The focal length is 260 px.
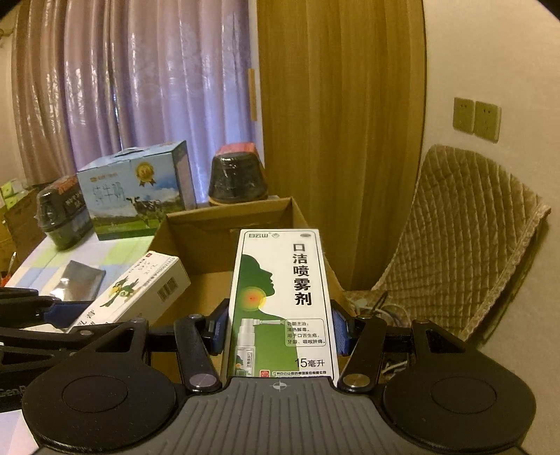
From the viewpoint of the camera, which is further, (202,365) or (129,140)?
(129,140)

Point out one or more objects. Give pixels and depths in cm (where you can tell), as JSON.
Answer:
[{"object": "green-and-white throat spray box", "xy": [284, 298], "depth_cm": 11.1}, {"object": "ointment box", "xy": [140, 291]}]

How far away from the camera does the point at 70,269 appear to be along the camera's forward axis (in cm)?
39.5

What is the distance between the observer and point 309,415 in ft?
0.159

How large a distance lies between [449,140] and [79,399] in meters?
0.802

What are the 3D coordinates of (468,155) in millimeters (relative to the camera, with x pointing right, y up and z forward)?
(450, 209, 467)

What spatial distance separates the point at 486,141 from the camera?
0.429 m

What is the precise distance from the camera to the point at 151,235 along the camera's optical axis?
591 millimetres

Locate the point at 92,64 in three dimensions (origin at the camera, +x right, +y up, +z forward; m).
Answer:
(-1.049, 1.025, 0.943)

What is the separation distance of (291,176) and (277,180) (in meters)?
0.042

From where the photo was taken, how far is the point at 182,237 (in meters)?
0.418

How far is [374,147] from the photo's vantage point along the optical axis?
688mm

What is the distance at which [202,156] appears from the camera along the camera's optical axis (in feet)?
4.476

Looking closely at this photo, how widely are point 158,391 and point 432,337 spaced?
86mm

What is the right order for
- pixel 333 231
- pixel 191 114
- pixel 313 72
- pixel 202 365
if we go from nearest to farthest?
pixel 202 365, pixel 313 72, pixel 333 231, pixel 191 114

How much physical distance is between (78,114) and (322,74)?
1.448 m

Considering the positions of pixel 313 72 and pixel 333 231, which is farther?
pixel 333 231

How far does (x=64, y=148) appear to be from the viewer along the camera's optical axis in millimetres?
1145
